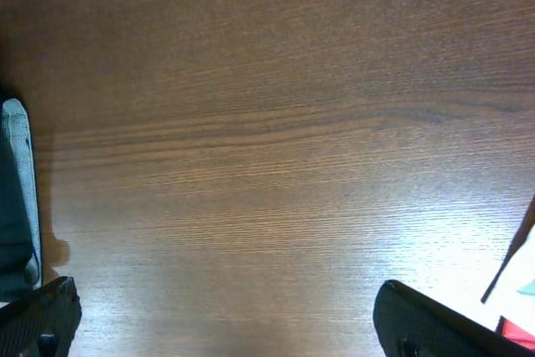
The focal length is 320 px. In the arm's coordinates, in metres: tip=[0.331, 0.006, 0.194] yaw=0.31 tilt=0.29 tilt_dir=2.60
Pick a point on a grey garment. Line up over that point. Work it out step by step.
Grey garment: at (15, 123)
Spot straight below the gripper: (272, 170)
Gap right in the picture ≈ -0.259 m
Gap up in the picture ≈ 0.039 m
Picture right, in the arm's axes = (cos(yaw), sin(yaw)) = (cos(0.31), sin(0.31)) = (0.952, 0.305)
Picture up, in the arm's axes = (-sin(yaw), cos(yaw)) = (-0.305, 0.952)
Move = gap right × picture right + gap up × picture up = -0.259 × (0.952, 0.305) + 0.039 × (-0.305, 0.952) = (-0.258, -0.042) m
Goal = tip + move = (0.331, 0.006) + (-0.258, -0.042) = (0.073, -0.036) m
Length of the move = √((-0.258)² + (-0.042)²) = 0.261 m
Already lined up (within 0.02 m)? 0.261 ≥ 0.02, so no
